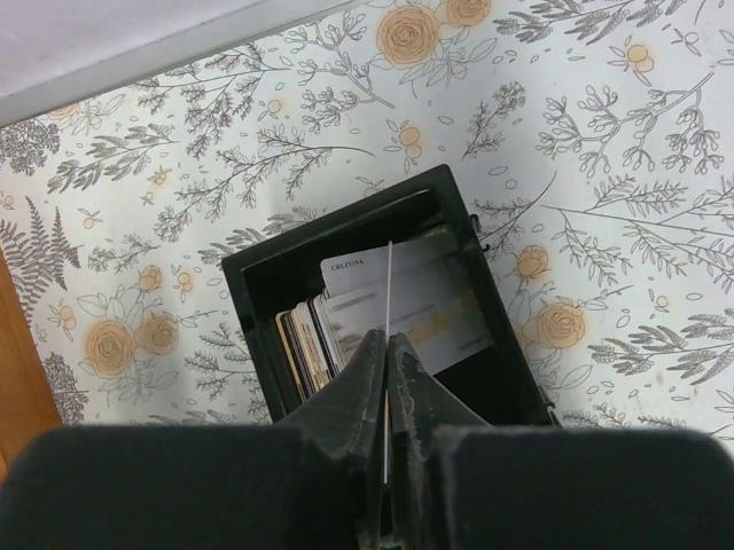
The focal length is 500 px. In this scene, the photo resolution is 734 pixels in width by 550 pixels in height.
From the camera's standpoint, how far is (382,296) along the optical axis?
0.764ft

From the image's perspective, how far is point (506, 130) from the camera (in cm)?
29.2

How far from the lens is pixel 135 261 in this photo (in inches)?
13.75

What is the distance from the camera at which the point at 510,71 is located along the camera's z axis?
0.293 meters

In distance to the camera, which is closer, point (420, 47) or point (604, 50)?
point (604, 50)

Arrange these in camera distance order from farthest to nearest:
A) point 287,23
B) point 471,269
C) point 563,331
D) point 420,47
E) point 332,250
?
point 287,23, point 420,47, point 563,331, point 332,250, point 471,269

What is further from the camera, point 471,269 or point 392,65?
point 392,65

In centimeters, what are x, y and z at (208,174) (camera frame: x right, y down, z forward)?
(-10.6, -6.7, 33.9)

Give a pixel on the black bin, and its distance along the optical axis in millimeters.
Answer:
(243, 276), 244 millimeters

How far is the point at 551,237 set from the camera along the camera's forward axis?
28.2 centimetres

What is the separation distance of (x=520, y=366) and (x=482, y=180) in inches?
4.75

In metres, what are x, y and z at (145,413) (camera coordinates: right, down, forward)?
(-0.150, 0.094, 0.341)

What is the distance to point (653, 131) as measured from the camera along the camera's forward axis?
27.1 centimetres

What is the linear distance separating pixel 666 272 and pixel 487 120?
0.438 feet

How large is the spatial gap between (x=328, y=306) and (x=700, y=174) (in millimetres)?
216

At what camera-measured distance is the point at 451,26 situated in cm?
30.3

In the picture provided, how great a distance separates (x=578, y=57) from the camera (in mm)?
283

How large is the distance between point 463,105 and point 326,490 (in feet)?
0.948
